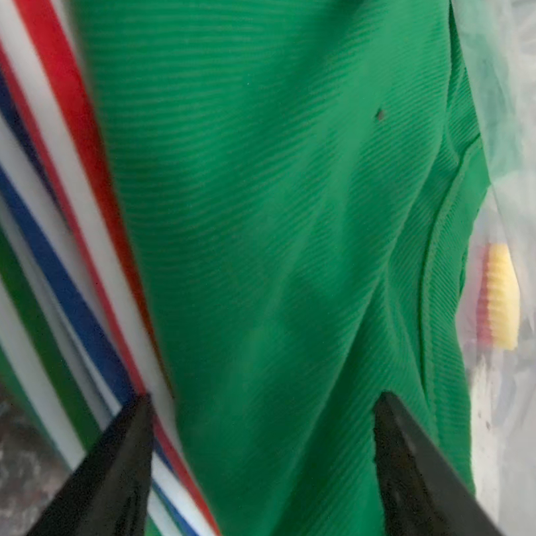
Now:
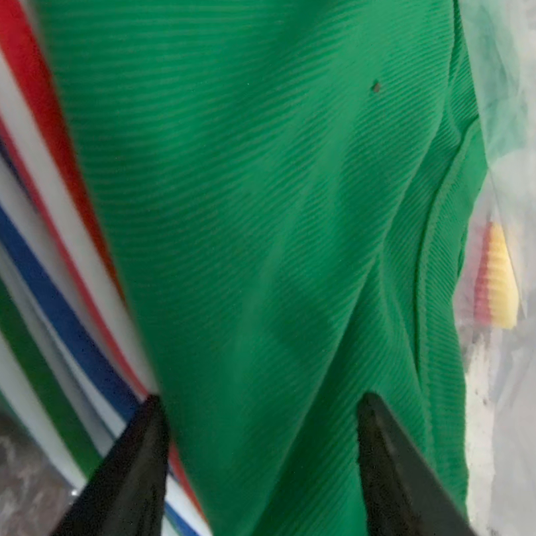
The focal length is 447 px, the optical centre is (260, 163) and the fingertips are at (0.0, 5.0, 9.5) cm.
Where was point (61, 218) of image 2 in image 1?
[93, 239]
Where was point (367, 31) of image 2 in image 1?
[372, 64]
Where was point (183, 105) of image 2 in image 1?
[210, 136]
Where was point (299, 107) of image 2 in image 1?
[312, 135]
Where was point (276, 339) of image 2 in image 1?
[287, 350]
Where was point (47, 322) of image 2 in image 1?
[75, 337]
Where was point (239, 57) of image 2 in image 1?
[262, 97]
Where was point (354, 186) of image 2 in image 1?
[360, 208]
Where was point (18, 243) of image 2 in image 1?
[53, 263]
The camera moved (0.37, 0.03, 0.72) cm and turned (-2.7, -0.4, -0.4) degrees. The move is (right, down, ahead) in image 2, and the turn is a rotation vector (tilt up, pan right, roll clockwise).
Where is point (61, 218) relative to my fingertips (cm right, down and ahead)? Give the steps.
In image 1: (93, 239)
Lens distortion: small
Corrected for the turn = (93, 239) rotated by (2.7, 0.4, 0.4) degrees = (97, 216)
Disparity in x = 97 - 61 = 36 px
Pixels from centre = 97 - 260 = -163 px
Depth = (focal length * move right - pixels from centre * move ahead) / disparity = (447 * 0.37 - (-163) * 0.72) / 36 = (165.39 - (-117.36)) / 36 = 282.75 / 36 = 7.9 cm
Right of the camera = (x - centre x) * depth / focal length = (61 - 260) * 7.9 / 447 = -3.5 cm
Down from the camera = (y - centre y) * depth / focal length = (218 - 163) * 7.9 / 447 = 1.0 cm
From the fingertips = (right, down, depth) - fingertips = (-3.5, 1.0, 7.9) - (0.0, 5.0, 9.5) = (-3.5, -4.0, -1.6) cm
Between the fingers? no
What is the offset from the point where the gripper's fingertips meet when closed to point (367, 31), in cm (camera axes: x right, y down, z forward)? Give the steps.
In image 1: (372, 64)
Lens distortion: small, but non-square pixels can throw off triangulation
Depth: about 10.7 cm
Right of the camera: about 2.6 cm
Down from the camera: about -3.0 cm
From the fingertips = (right, down, depth) - fingertips = (2.6, -3.0, 10.7) - (0.0, 5.0, 9.5) = (2.6, -8.0, 1.2) cm
Between the fingers? no
